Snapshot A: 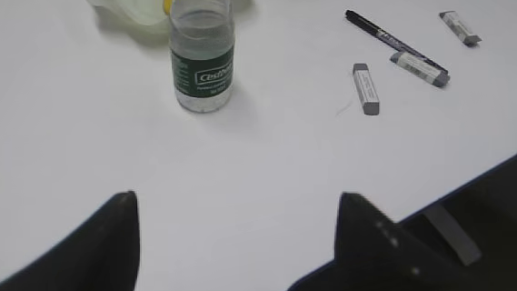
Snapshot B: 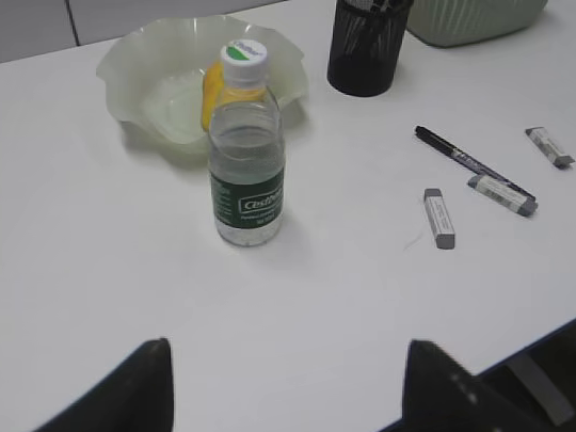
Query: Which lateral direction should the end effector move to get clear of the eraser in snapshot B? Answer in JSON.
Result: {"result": "left"}
